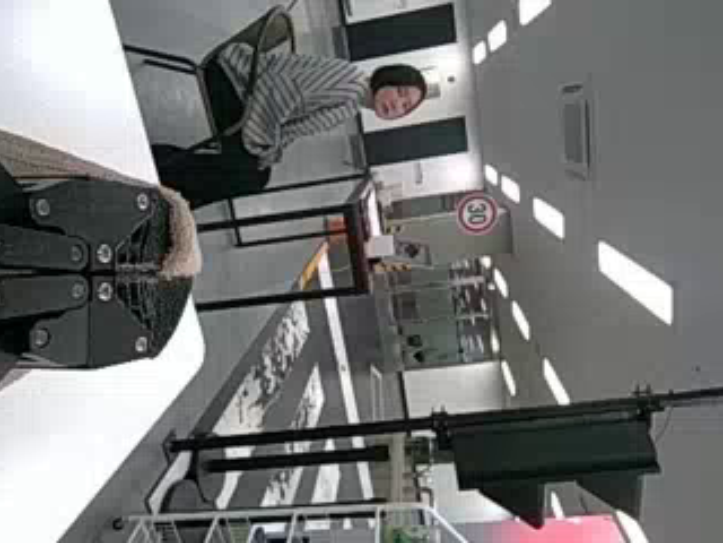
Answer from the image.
The round sign less wide than 0.94 m?
Yes
What is the depth value of the round sign? No need to be exact.
5.6 m
